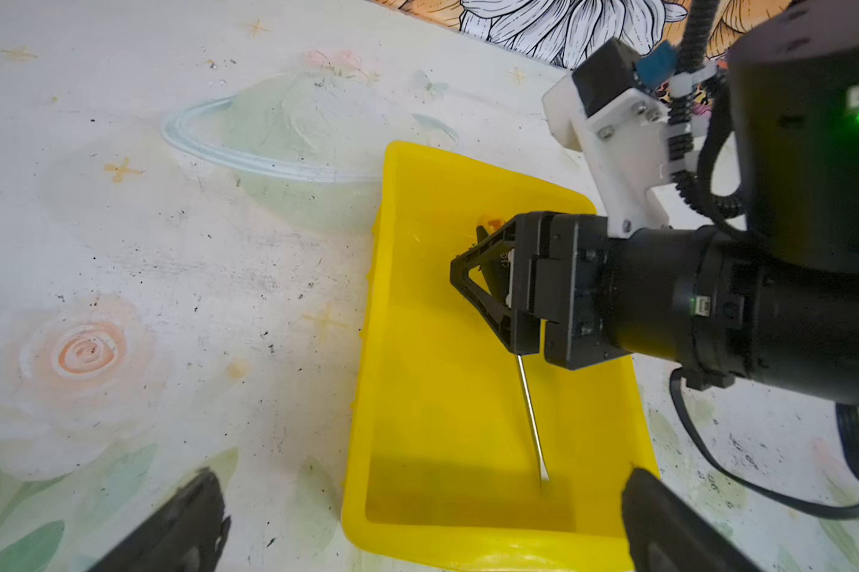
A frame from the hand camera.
the yellow bin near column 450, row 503 distance from fingertips = 0.188 m.
